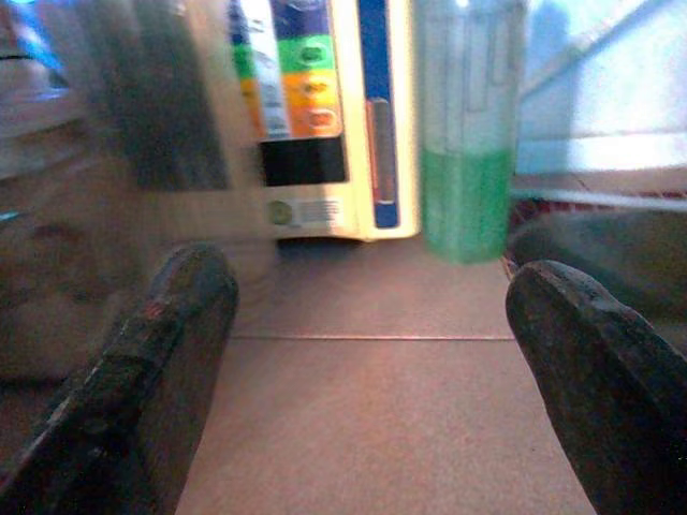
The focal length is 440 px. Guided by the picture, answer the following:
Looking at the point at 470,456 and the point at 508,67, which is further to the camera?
the point at 508,67

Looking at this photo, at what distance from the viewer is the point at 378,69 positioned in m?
0.267

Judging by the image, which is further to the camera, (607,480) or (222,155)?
(222,155)

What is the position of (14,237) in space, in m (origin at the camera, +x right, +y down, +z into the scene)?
(-0.164, -0.011, 0.211)

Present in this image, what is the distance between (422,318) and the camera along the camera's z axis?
0.899 ft

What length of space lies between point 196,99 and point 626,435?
0.240 metres

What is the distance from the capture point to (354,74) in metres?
0.270

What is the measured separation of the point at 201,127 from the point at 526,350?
21.7 centimetres

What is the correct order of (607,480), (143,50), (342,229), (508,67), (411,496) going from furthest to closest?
(342,229), (508,67), (143,50), (411,496), (607,480)

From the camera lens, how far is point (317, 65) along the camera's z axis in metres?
0.270

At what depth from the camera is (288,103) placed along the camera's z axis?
0.284 meters

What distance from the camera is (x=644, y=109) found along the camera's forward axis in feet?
1.404

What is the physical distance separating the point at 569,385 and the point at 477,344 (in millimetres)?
176

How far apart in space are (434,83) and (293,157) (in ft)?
0.346

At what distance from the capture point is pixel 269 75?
0.277 meters

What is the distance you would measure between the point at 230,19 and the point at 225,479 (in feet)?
0.844

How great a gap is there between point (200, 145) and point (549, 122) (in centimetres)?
36.0

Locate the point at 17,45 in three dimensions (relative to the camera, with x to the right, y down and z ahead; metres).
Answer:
(-0.161, -0.105, 0.209)

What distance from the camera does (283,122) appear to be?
0.291m

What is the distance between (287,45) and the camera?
267mm

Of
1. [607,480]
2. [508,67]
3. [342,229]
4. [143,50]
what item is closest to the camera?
[607,480]

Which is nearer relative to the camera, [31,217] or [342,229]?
[31,217]

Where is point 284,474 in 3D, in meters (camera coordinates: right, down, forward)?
(-0.028, 0.096, 0.192)
